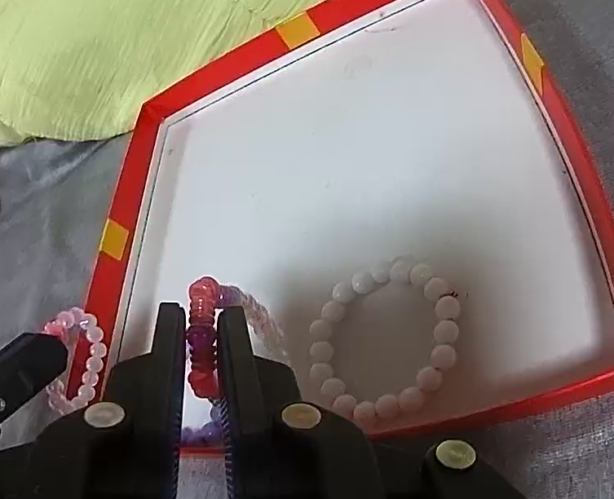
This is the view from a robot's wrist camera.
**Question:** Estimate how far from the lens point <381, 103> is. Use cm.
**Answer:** Measured from the camera, point <381, 103> is 26.9 cm away.

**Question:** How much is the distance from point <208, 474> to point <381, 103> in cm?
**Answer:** The distance of point <208, 474> from point <381, 103> is about 21.0 cm.

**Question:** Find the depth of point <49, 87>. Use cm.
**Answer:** Point <49, 87> has a depth from the camera of 38.7 cm.

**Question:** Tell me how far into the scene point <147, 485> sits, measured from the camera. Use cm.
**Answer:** The camera is separated from point <147, 485> by 6.7 cm.

